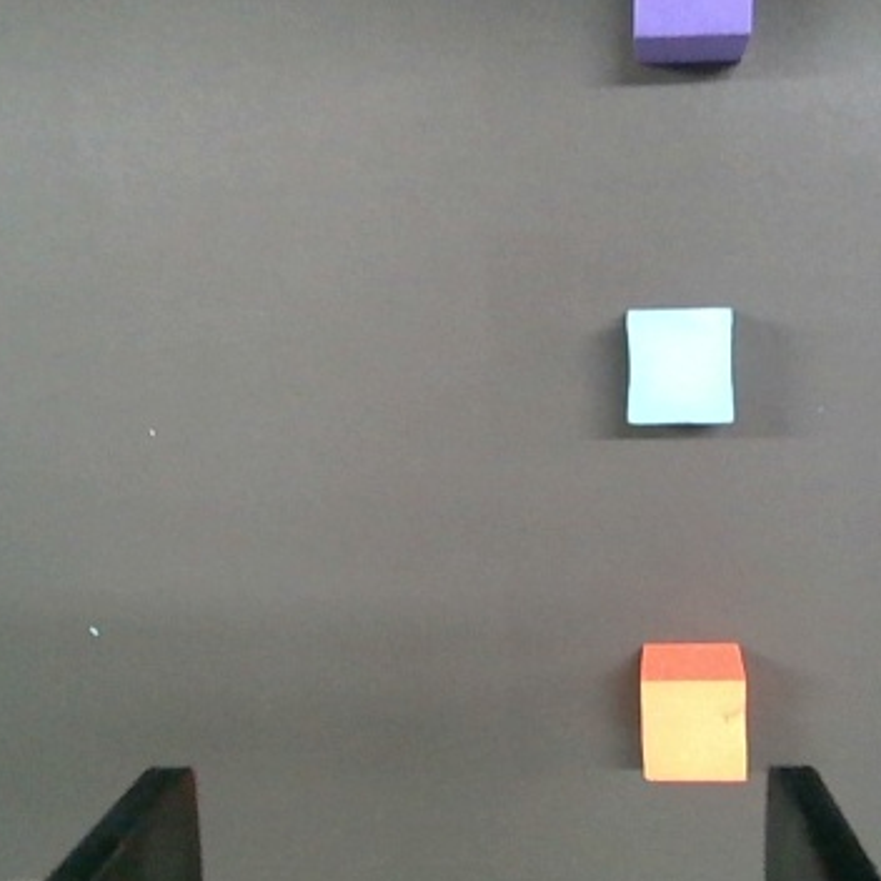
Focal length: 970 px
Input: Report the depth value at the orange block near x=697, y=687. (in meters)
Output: 0.558 m.
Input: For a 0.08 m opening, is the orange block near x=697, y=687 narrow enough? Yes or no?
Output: Yes.
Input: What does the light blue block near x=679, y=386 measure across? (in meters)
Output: 0.055 m.
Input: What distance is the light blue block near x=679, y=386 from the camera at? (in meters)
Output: 0.539 m.
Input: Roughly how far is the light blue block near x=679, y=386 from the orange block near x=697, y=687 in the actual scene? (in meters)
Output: 0.173 m.
